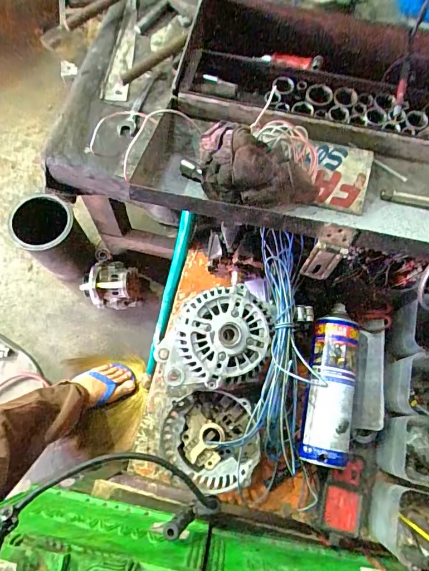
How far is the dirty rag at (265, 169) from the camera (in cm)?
51.6
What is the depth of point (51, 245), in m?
1.002
